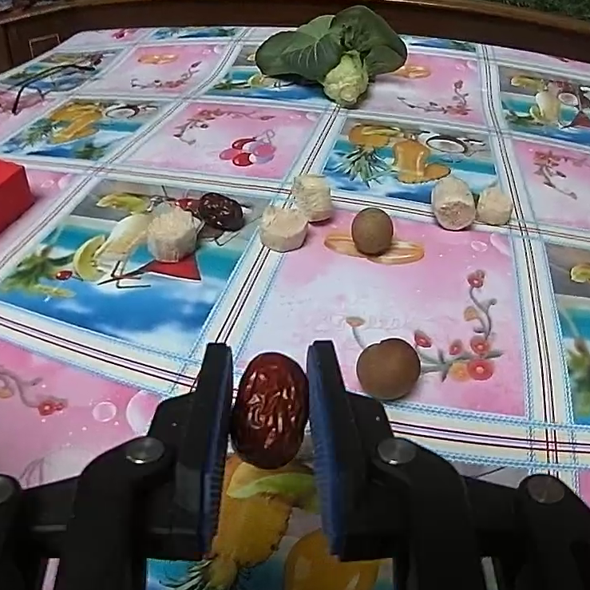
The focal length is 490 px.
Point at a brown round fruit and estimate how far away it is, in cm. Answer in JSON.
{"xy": [387, 368], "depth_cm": 17.2}
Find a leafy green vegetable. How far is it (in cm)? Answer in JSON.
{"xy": [335, 49], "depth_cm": 41.3}
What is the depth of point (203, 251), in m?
0.261
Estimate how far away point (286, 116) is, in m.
0.410
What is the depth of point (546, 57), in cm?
47.3
